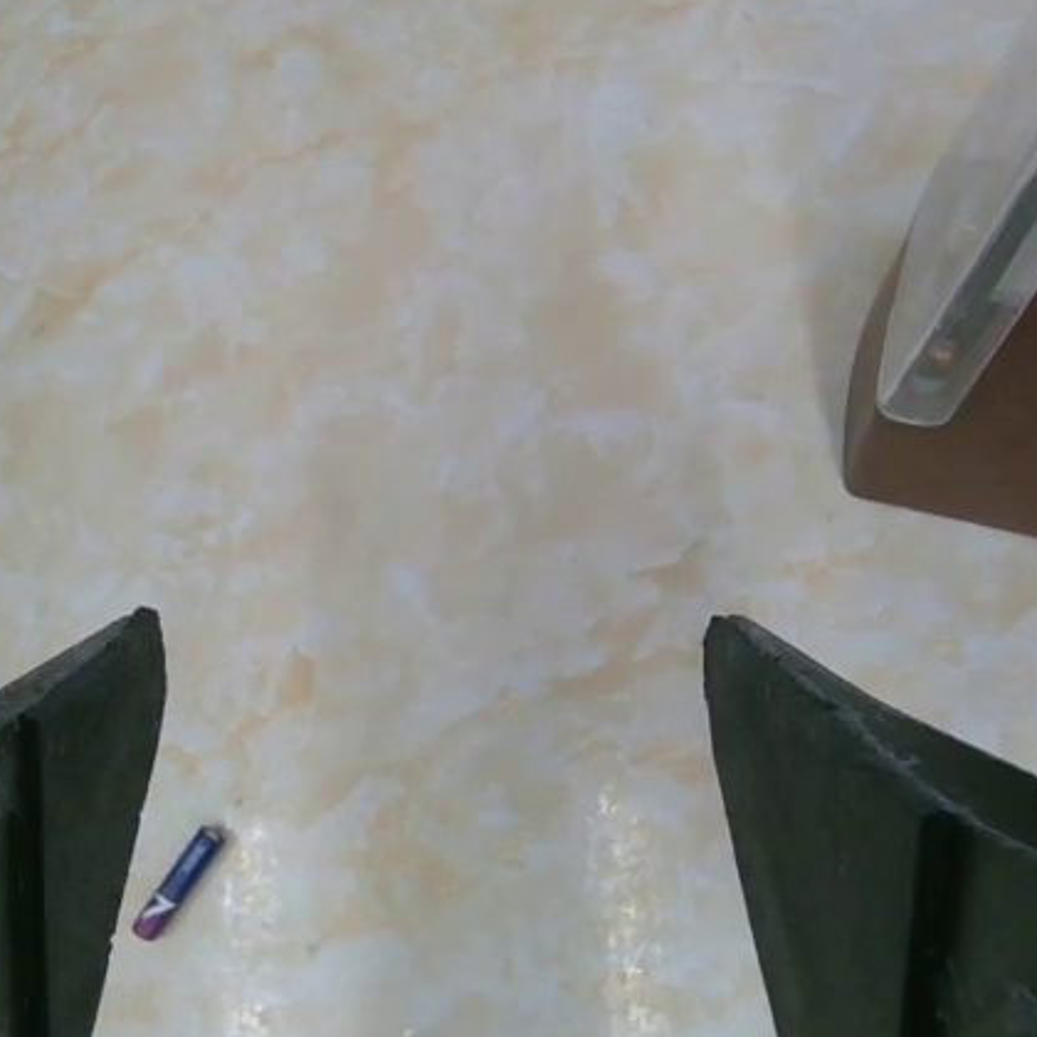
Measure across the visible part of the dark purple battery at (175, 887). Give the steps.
Physical size ~ 4.6 cm
Opposite edges: (142, 936), (219, 827)
Apparent size = sqrt((219 - 142)**2 + (936 - 827)**2) = 133 px
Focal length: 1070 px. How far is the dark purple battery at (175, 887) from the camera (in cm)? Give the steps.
Distance = focal length * physical size / apparent size = 1070 * 4.6 / 133 = 37.0 cm
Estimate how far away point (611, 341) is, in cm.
37.7
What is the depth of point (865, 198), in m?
0.359
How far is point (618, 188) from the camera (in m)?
0.390
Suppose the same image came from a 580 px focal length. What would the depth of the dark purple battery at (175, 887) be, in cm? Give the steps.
Distance = focal length * physical size / apparent size = 580 * 4.6 / 133 = 20.1 cm
